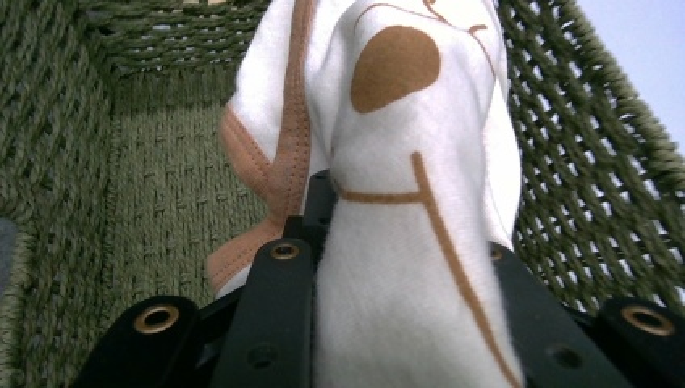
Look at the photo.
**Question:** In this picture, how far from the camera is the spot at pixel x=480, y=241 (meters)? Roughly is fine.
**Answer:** 0.07 m.

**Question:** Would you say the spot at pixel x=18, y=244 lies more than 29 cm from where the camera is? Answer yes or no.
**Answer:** No.

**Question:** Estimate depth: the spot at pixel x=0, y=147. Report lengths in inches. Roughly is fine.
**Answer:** 5 in.

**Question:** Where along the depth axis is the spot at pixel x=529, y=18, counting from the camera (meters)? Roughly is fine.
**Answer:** 0.18 m.

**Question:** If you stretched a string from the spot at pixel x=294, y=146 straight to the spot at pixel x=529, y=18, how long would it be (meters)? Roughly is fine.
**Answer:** 0.15 m.

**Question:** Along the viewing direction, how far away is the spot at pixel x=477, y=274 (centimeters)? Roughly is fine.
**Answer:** 6 cm.

